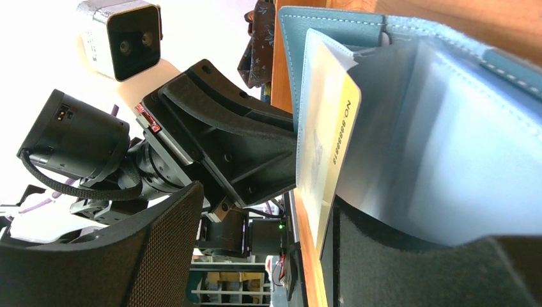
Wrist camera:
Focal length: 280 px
Prompt: Can you tell how far the spot at pixel (x=227, y=209) is from the camera? No need to be exact.
Response: 20 cm.

Prompt: Which sits closer to the camera, the spot at pixel (x=333, y=193) or the spot at pixel (x=122, y=283), in this frame?
Response: The spot at pixel (x=122, y=283).

Prompt: depth check: the card at pixel (x=326, y=147) beyond the spot at pixel (x=277, y=84)? Yes or no?
Response: No.

Prompt: Need depth of the spot at pixel (x=264, y=132) from the camera. No need to be exact.
Response: 17 cm.

Prompt: What's the depth to the spot at pixel (x=404, y=77)? No need to be exact.
Response: 10 cm.

Prompt: how far away is the spot at pixel (x=339, y=31) from the camera in this shot
No need to be exact.
Response: 11 cm.

